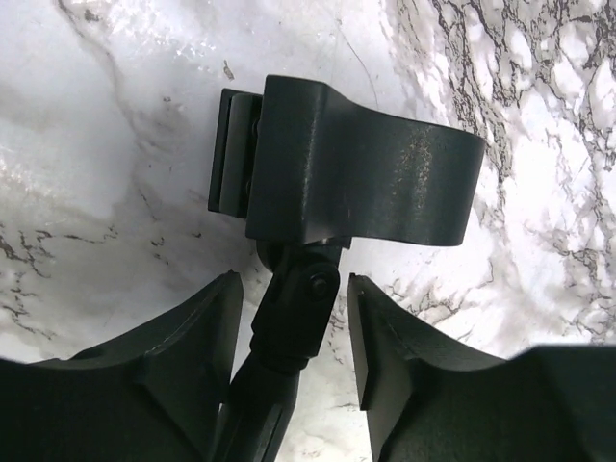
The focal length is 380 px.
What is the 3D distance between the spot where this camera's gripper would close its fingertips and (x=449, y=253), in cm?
9.5

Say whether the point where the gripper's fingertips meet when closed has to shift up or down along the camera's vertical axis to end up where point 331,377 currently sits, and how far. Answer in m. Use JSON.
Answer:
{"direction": "down", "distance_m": 0.055}

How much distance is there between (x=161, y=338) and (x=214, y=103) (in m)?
0.08

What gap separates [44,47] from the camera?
0.11 metres

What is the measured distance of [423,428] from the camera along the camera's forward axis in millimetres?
61

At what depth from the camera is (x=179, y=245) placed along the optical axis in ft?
0.46

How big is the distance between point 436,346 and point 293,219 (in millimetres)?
40

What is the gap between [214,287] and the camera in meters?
0.12

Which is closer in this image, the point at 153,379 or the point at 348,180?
the point at 153,379

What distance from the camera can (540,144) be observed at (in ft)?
0.65

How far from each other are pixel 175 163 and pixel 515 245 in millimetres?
191

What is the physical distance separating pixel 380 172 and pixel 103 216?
9.3 centimetres

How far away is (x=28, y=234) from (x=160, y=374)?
0.09m

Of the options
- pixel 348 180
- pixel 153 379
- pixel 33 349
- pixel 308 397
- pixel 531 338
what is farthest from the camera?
pixel 531 338

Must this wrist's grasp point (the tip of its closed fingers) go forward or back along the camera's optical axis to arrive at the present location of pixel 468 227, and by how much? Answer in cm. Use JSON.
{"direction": "forward", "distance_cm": 4.9}

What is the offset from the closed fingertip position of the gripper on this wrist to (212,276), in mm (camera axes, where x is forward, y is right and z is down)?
(1, -33, -3)

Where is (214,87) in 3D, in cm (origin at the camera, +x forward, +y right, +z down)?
(12.7, -3.3, -5.0)

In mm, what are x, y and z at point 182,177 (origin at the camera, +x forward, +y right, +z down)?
(133, -45, -20)

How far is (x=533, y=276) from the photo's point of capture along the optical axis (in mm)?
237

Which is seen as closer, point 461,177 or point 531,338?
point 461,177

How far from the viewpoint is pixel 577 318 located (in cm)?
27.7

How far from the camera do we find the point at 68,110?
4.44 inches

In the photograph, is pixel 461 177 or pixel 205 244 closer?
pixel 461 177

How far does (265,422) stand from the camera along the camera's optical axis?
0.379 ft

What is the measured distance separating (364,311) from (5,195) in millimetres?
114

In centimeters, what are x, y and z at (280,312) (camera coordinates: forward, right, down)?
(11.2, -0.9, 2.3)

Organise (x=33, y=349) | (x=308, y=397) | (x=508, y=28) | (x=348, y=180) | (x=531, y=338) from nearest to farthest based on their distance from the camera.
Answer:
(x=348, y=180), (x=33, y=349), (x=508, y=28), (x=308, y=397), (x=531, y=338)
